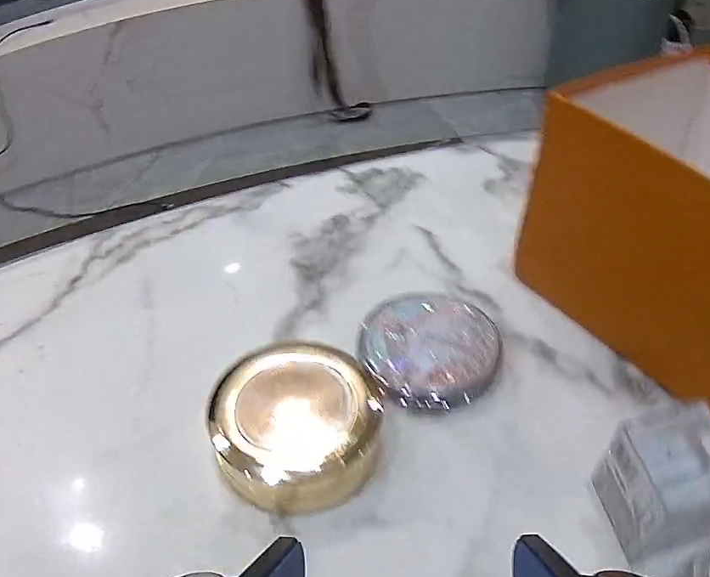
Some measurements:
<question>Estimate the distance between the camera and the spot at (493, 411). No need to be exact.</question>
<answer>It's roughly 29 centimetres from the lens.</answer>
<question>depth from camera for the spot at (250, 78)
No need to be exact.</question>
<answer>Somewhere near 126 centimetres.</answer>
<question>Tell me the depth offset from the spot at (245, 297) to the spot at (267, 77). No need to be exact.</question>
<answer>The spot at (267, 77) is 92 centimetres farther back.</answer>
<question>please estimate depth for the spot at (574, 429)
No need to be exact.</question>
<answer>I'd say 28 centimetres.</answer>
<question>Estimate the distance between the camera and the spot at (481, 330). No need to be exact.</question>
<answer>31 centimetres or so.</answer>
